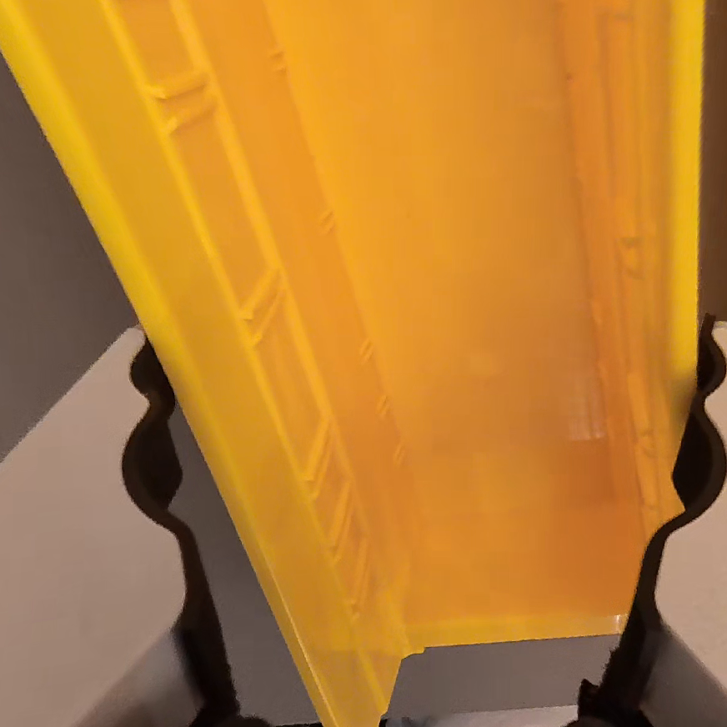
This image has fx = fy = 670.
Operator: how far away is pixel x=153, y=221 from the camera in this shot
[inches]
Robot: 5.0
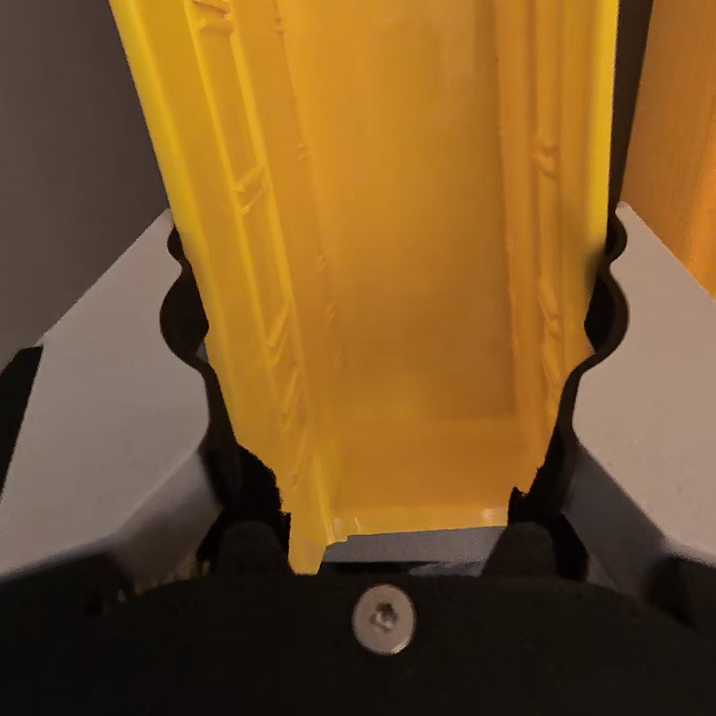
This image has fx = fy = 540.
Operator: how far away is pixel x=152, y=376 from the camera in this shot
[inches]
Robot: 3.4
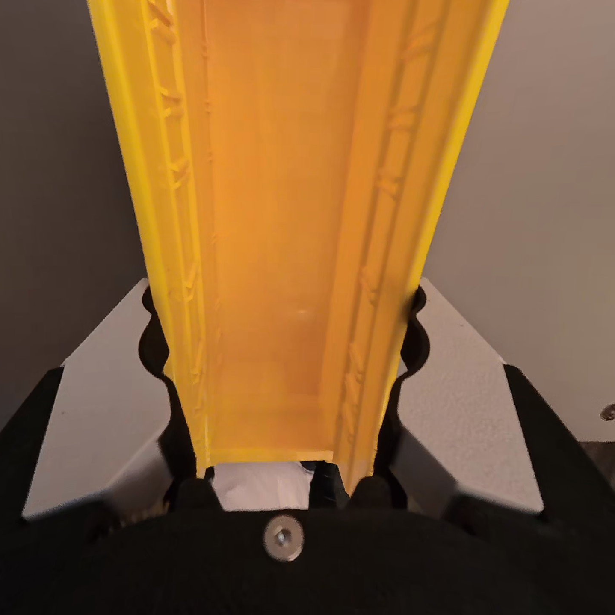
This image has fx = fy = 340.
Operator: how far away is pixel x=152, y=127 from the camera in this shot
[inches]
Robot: 4.0
